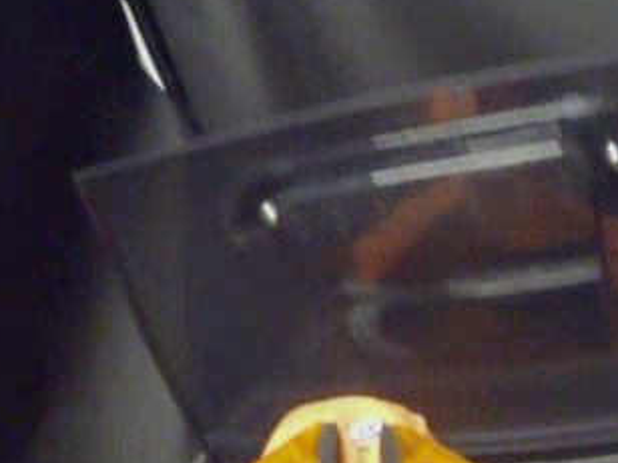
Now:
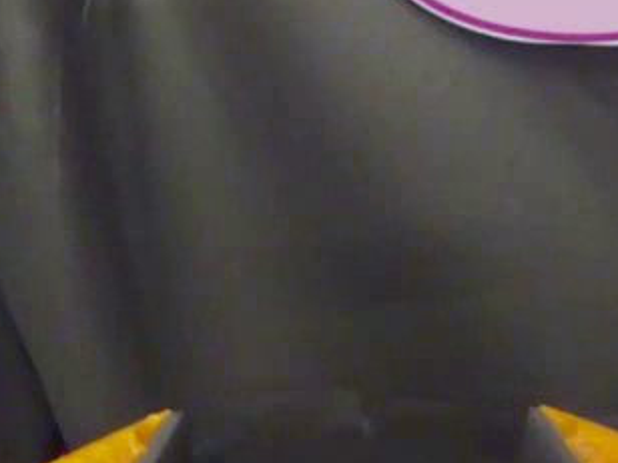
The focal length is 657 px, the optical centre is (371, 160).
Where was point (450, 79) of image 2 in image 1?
out of view
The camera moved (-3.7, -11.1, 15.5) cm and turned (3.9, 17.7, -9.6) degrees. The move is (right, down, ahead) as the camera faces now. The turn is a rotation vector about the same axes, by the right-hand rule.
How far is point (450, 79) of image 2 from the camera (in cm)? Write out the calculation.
Same point in image 1: out of view, so can't triangulate
Depth by eye ≈ 33.5 cm
